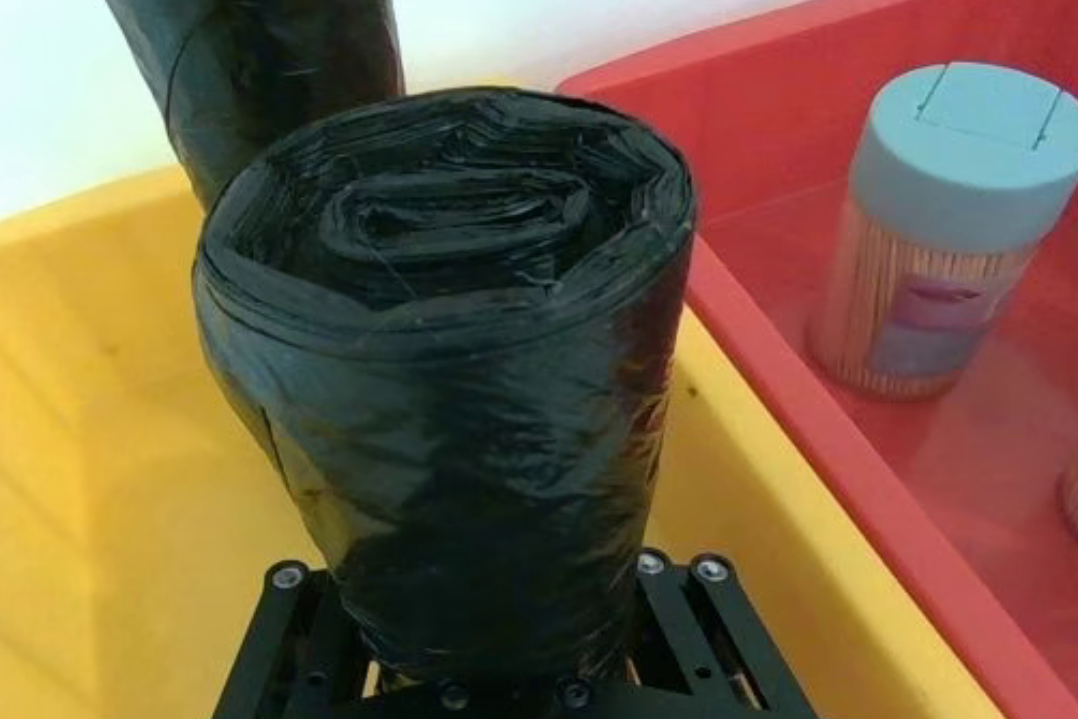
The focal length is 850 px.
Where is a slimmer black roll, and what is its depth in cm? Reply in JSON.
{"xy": [245, 18], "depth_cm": 13.2}
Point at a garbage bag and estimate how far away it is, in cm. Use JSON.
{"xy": [452, 363], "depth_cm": 7.7}
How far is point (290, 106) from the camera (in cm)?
14.5
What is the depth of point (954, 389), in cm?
25.7
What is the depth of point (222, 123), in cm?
14.6
